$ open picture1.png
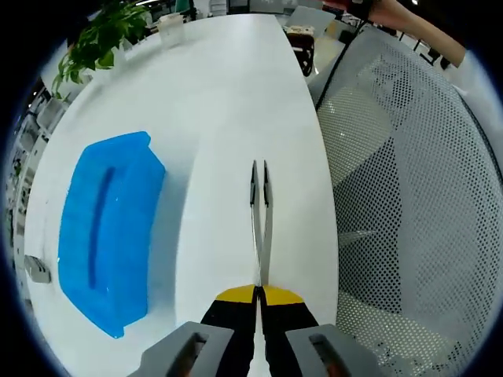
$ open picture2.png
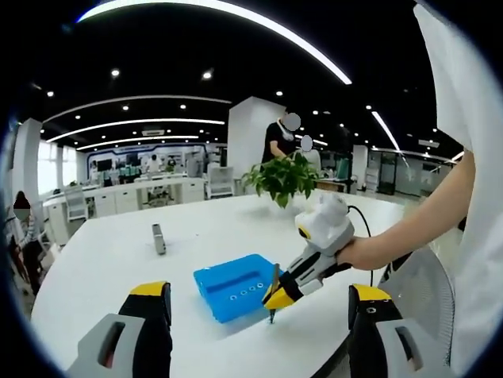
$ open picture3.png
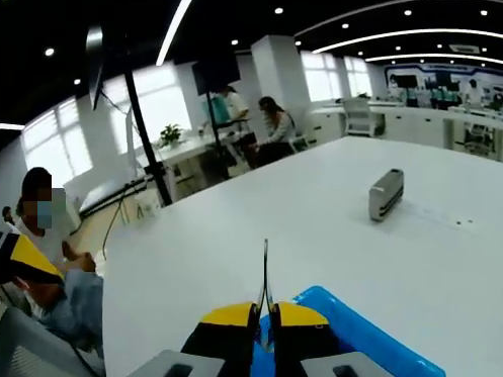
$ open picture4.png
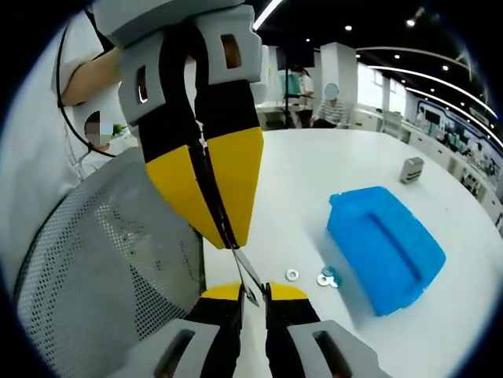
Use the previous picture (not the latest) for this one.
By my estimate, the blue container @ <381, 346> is 11.6 cm from the camera.
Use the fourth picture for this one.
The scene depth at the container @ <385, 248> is 17.5 cm.
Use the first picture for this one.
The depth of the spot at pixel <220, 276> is 12.2 cm.
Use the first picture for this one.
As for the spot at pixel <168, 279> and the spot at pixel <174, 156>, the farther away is the spot at pixel <174, 156>.
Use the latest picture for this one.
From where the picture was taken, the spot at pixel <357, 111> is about 258.6 cm away.
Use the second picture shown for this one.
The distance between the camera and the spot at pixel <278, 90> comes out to 294.7 cm.
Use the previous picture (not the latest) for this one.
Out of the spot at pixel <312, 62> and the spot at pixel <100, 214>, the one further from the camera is the spot at pixel <312, 62>.
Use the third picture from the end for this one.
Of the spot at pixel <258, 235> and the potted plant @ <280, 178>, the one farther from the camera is the potted plant @ <280, 178>.
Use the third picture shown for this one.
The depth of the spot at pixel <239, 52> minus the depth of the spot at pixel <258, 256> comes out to 379.7 cm.
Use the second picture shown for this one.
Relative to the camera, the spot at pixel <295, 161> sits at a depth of 79.3 cm.
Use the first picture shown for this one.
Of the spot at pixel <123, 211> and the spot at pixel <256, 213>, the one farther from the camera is the spot at pixel <256, 213>.
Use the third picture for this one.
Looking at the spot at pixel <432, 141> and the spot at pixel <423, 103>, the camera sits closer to the spot at pixel <432, 141>.
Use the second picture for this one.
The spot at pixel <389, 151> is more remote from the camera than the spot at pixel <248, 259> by 372.7 cm.
